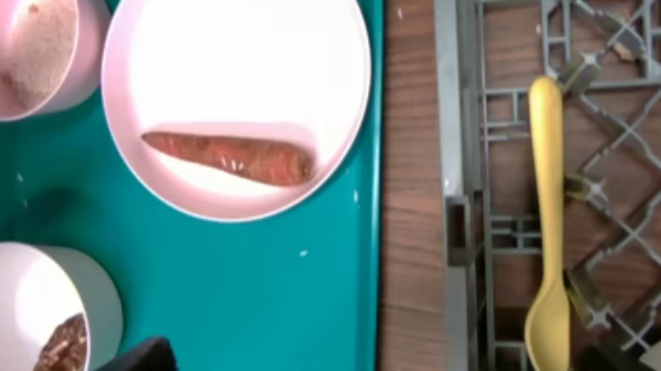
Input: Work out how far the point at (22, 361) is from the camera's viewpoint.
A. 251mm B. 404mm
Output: B
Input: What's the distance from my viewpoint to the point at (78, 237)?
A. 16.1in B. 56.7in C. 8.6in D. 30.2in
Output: A
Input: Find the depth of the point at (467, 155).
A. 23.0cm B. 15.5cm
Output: A
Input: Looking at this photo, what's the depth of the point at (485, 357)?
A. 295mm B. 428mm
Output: A
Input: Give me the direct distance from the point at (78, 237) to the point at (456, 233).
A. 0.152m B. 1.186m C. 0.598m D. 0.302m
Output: D
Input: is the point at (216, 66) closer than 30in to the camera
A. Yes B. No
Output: A
